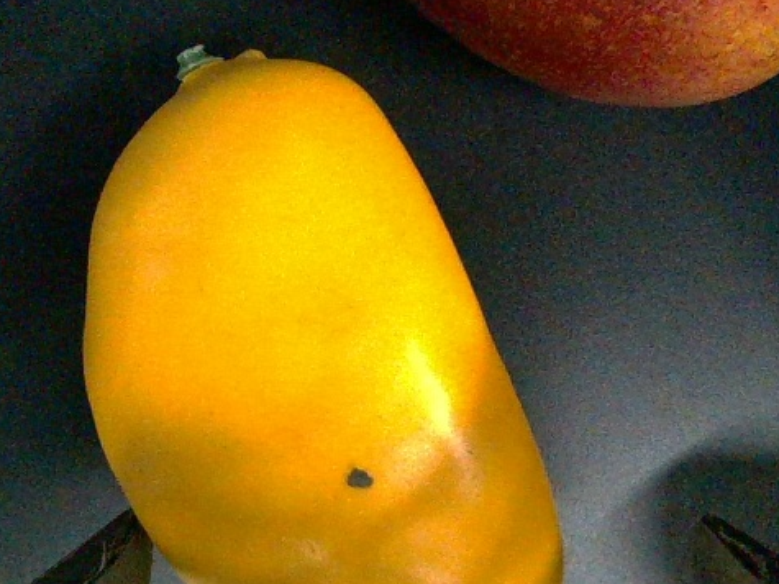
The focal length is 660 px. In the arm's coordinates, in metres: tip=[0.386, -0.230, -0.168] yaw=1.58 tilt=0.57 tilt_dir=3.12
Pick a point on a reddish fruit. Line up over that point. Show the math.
Reddish fruit: at (628, 30)
Spot straight below the gripper: (417, 535)
Error right in the image ≈ 0.027 m
Error up in the image ≈ 0.072 m
Image right, in the arm's axes = (cos(yaw), sin(yaw)) = (cos(1.58), sin(1.58)) = (-0.009, 1.000)
Image up, in the arm's axes = (-sin(yaw), cos(yaw)) = (-1.000, -0.009)
Move = error right × image right + error up × image up = 0.027 × (-0.009, 1.000) + 0.072 × (-1.000, -0.009) = (-0.072, 0.026) m
Target = tip + move = (0.386, -0.230) + (-0.072, 0.026) = (0.314, -0.204) m
Distance to move = √((-0.072)² + 0.026²) = 0.077 m
Lined up to begin with (within 0.02 m)? 0.077 ≥ 0.02, so no
